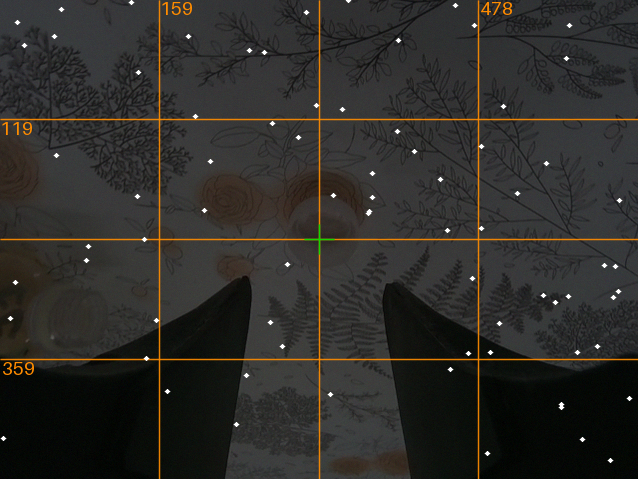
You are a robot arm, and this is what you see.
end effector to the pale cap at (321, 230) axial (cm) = 4
